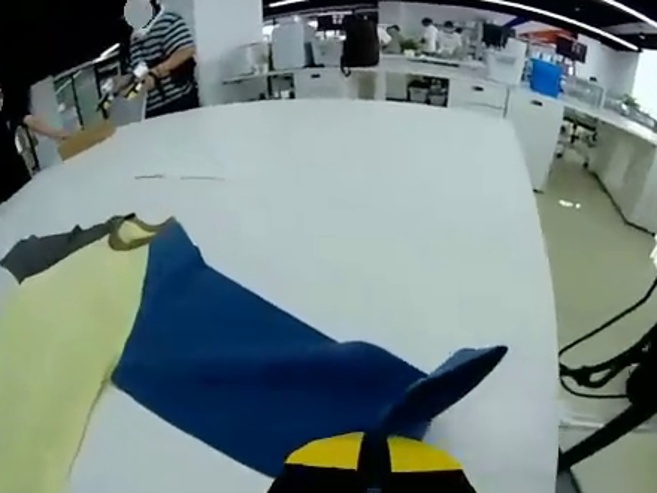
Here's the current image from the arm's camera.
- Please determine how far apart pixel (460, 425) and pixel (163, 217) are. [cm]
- 42.7 centimeters.
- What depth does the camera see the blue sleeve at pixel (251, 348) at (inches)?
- 8.5 inches.
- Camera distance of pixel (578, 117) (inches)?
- 93.9 inches.
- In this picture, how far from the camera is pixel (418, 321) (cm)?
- 22.7 centimeters.
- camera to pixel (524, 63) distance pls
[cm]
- 160.7 centimeters.
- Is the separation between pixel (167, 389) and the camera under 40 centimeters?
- Yes.
